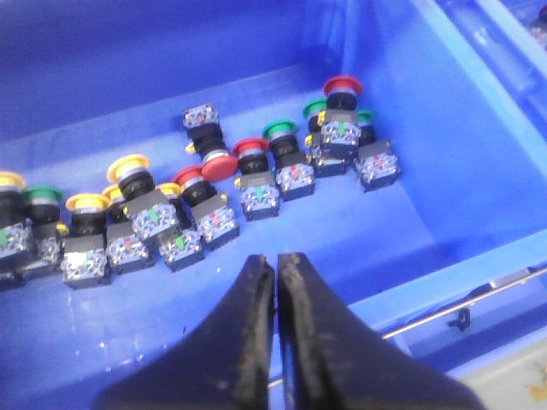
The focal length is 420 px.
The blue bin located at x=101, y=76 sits 37 centimeters from the gripper's fingertips.
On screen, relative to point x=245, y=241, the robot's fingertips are lower.
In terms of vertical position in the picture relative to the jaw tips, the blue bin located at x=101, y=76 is further up.
